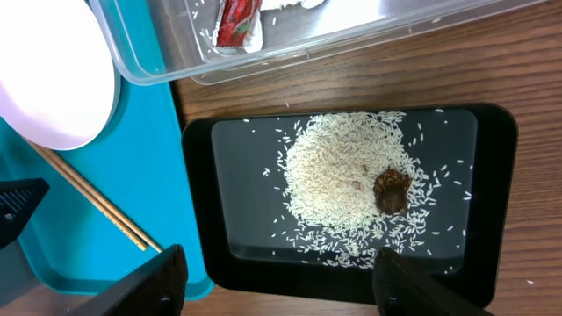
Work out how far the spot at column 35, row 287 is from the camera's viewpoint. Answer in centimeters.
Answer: Somewhere near 43.1 cm.
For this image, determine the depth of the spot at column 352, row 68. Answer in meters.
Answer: Roughly 0.250 m.
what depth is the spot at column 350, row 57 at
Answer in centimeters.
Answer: Estimated at 24.8 cm.
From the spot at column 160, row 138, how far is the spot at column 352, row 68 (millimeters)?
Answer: Roughly 215 mm.
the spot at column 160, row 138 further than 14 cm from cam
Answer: Yep.
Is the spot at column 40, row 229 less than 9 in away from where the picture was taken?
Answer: Nope.
